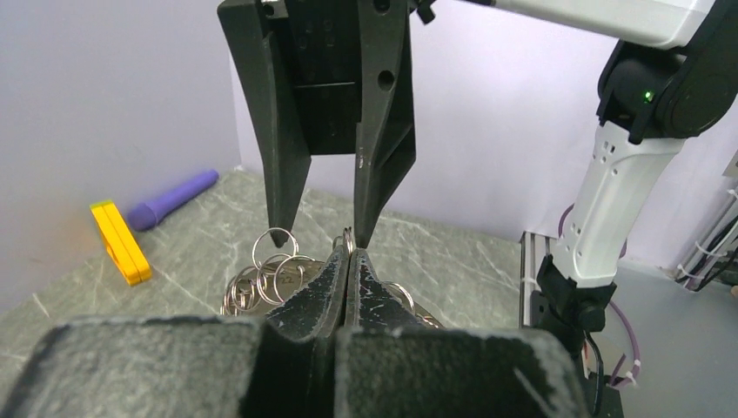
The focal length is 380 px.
How far into the scene is the spot at pixel (699, 90), counting from the camera, in inches?
Answer: 11.8
What's the range from the camera to the spot at pixel (377, 304), in inches?
Answer: 3.5
Estimate depth: the spot at pixel (317, 300). (Unit: inches)
Answer: 3.6
How far away from the viewer does the spot at pixel (233, 240) sit, in inches?
Answer: 27.7
i need the depth for the spot at pixel (680, 89)
(Unit: inches)
Answer: 11.8
